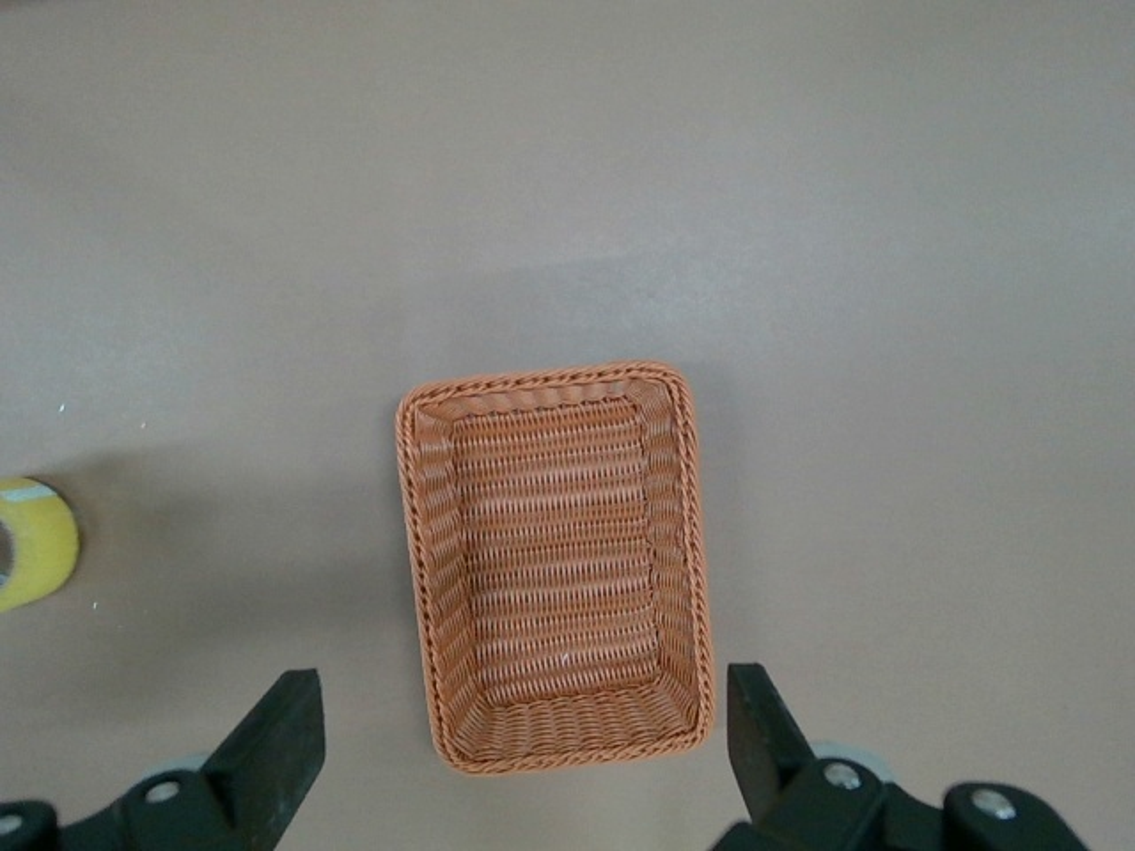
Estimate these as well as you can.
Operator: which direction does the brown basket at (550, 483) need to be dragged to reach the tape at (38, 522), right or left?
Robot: Left
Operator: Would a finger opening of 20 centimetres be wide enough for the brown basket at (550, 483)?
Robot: No
